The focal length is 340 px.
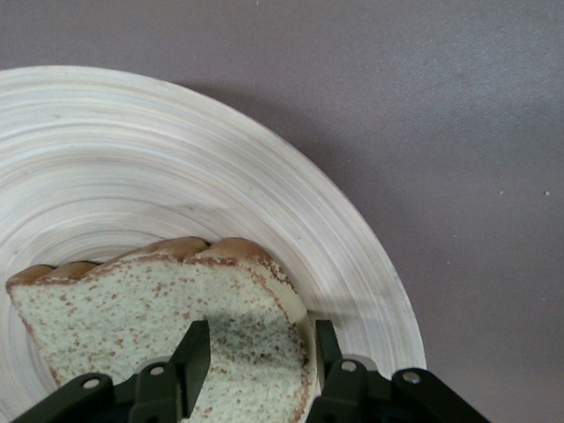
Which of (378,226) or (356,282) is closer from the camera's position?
(356,282)

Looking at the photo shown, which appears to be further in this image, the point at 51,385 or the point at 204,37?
the point at 51,385

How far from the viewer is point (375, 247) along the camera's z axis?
0.430 feet

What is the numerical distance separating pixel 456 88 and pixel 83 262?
0.657 feet

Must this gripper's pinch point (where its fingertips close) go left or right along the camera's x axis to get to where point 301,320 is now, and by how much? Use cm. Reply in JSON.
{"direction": "right", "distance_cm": 1.9}

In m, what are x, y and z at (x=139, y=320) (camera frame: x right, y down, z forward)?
(-0.066, 0.049, 0.155)

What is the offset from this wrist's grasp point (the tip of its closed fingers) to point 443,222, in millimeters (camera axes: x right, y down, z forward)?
(91, -55, 7)

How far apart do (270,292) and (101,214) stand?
90mm

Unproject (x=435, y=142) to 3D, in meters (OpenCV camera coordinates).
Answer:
(0.072, -0.034, 0.162)

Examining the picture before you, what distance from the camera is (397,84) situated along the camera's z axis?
0.157 meters

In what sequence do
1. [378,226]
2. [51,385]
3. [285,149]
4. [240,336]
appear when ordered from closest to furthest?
[285,149]
[240,336]
[378,226]
[51,385]

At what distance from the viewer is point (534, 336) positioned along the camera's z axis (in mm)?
181

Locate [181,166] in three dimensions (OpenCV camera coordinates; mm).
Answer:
(-43, -20, 144)

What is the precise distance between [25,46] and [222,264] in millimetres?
146

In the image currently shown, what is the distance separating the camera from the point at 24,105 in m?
0.135

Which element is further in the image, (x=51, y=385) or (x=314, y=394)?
(x=51, y=385)

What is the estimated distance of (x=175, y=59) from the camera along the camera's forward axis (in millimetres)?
163

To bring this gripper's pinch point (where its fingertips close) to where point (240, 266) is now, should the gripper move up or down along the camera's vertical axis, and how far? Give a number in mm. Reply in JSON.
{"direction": "up", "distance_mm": 38}

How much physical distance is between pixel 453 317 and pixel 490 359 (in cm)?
3.3

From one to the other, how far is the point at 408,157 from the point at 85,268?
0.166 metres

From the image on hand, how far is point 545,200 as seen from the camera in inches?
6.46

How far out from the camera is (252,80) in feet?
0.534

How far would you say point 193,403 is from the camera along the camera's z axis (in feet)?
0.424

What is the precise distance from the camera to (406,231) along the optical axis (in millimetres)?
174

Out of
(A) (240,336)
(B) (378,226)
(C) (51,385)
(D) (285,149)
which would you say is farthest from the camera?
(C) (51,385)

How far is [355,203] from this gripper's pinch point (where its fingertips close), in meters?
0.080

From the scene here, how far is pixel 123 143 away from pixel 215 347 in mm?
99
